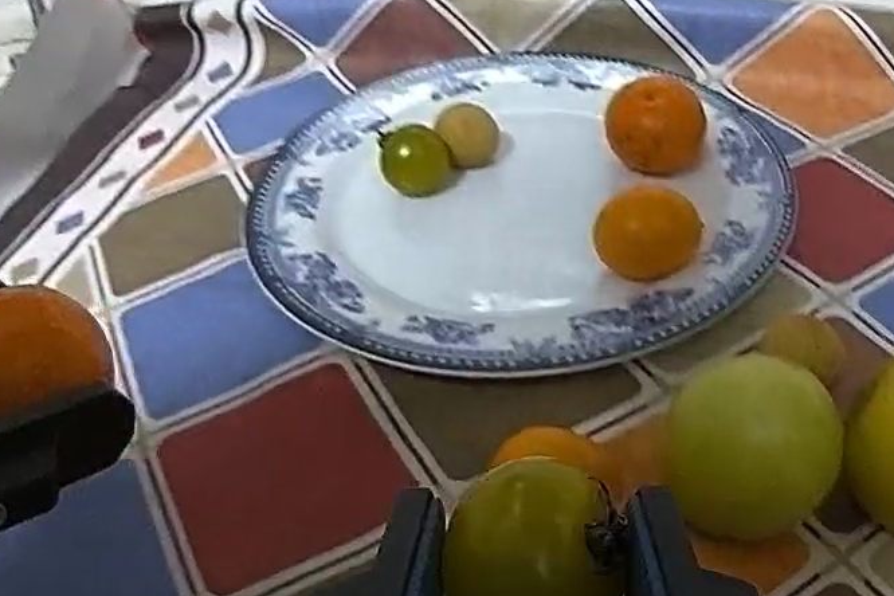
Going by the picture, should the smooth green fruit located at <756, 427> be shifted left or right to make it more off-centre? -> right
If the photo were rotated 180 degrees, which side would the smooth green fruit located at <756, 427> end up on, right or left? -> left
